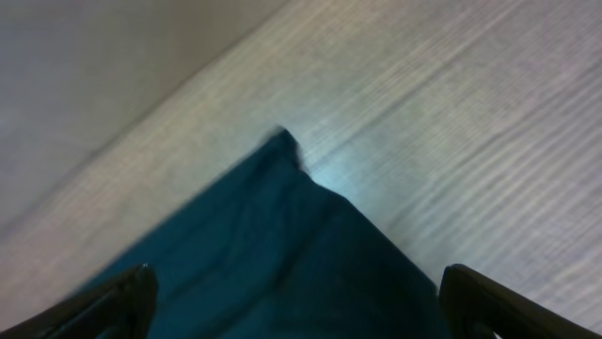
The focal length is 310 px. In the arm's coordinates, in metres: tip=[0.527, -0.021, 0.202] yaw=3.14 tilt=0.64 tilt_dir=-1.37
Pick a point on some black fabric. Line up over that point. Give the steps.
Black fabric: pixel (278, 267)
Spot straight below the gripper: (329, 245)
Gap right in the picture ~ -0.049 m
Gap up in the picture ~ -0.022 m
Picture right, in the arm's axes = (cos(yaw), sin(yaw)) = (cos(3.14), sin(3.14)) = (-1.000, 0.002)
Picture up, in the arm's axes = (-sin(yaw), cos(yaw)) = (-0.002, -1.000)
Move = gap right * picture right + gap up * picture up = -0.049 * (-1.000, 0.002) + (-0.022) * (-0.002, -1.000) = (0.049, 0.022) m
Target = tip + move = (0.527, -0.021) + (0.049, 0.022) = (0.576, 0.001) m
Distance to move = sqrt(0.049**2 + 0.022**2) = 0.054 m
Lined up before the move (within 0.02 m)? 0.054 >= 0.02, so no
